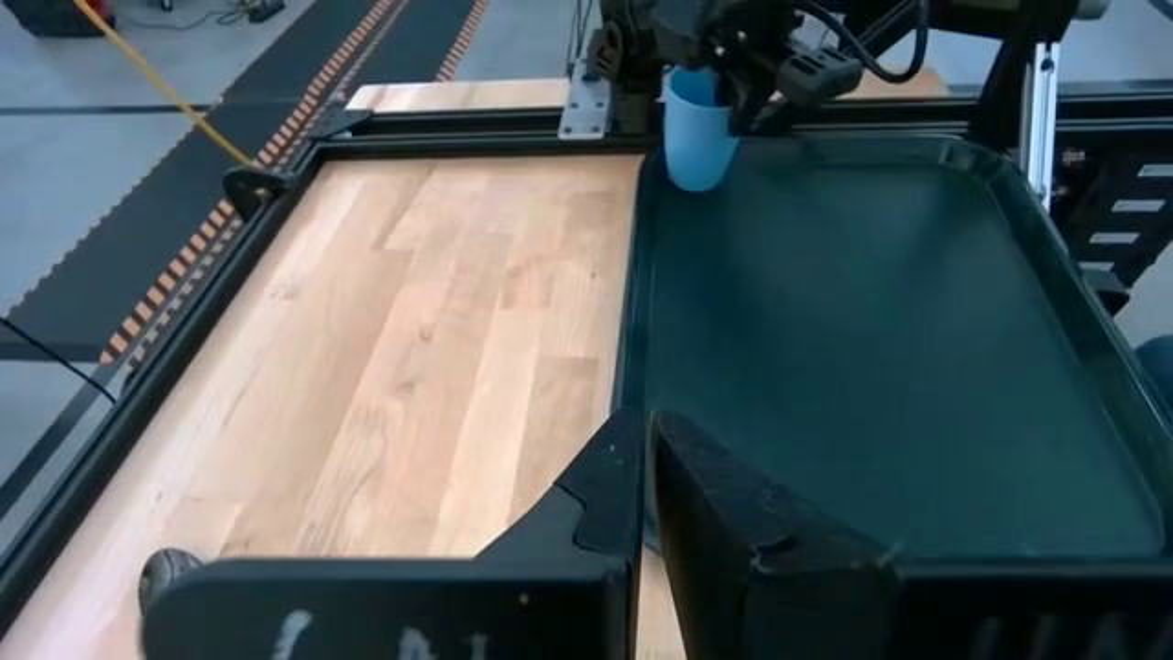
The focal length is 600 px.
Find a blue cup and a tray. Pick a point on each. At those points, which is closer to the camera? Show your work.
Blue cup: at (699, 140), depth ~ 53.0 cm
Tray: at (869, 327), depth ~ 46.4 cm
Depths: 46.4 < 53.0
Answer: tray
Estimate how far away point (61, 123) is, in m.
2.744
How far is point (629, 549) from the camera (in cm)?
6.1
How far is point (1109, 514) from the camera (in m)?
0.355
